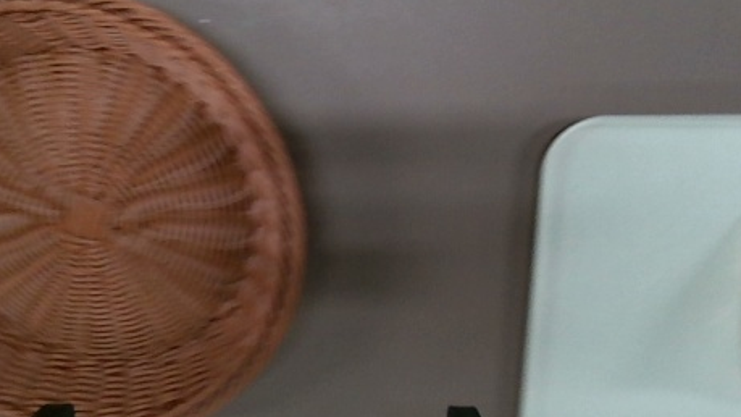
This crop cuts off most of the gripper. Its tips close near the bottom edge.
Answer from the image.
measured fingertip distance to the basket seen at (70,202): 30.6 cm
